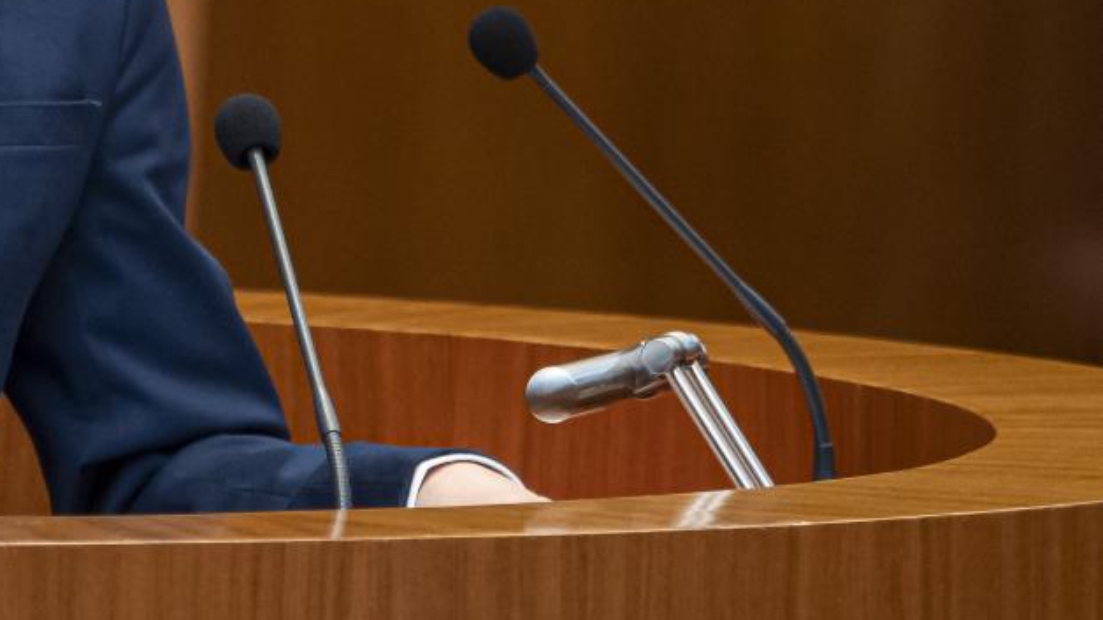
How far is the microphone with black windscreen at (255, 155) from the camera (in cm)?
739.5
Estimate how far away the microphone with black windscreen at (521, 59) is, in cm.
747.0
